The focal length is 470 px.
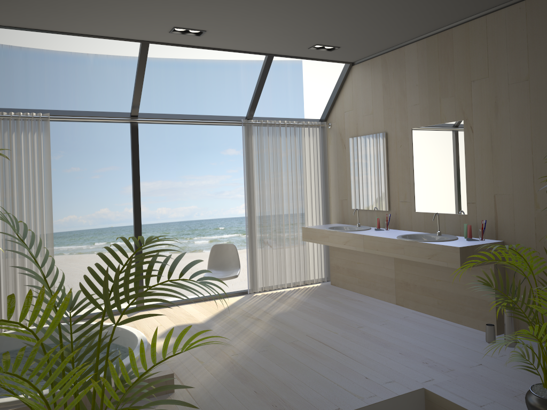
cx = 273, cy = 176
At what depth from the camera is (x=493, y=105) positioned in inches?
159

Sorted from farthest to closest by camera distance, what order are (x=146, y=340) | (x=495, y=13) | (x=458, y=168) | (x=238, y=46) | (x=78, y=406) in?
(x=238, y=46) → (x=458, y=168) → (x=495, y=13) → (x=146, y=340) → (x=78, y=406)

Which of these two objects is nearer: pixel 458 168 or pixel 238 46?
pixel 458 168

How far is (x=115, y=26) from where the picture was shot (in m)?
4.14

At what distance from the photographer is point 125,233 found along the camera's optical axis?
1497 cm

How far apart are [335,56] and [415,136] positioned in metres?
1.34

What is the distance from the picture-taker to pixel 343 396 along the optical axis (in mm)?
2927

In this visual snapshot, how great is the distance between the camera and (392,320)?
4449mm

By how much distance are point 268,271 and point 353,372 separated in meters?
2.56

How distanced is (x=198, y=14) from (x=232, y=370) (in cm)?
280

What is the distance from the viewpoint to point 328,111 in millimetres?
6163

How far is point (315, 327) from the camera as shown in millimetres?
4327

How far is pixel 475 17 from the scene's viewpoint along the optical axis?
418 cm

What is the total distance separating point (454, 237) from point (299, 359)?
179cm

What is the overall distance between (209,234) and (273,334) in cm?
1182

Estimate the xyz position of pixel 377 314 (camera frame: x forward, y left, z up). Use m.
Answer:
(4.68, -1.03, -1.36)

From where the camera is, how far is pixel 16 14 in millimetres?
3768

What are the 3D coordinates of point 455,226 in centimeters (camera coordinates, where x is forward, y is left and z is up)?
(444, -171, -47)

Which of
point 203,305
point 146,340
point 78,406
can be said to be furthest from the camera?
point 203,305

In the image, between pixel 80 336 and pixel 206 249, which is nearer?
pixel 80 336

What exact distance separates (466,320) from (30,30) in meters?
4.60

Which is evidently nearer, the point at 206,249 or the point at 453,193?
the point at 453,193

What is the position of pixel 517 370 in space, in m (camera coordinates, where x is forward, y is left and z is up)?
(3.23, -1.66, -1.32)
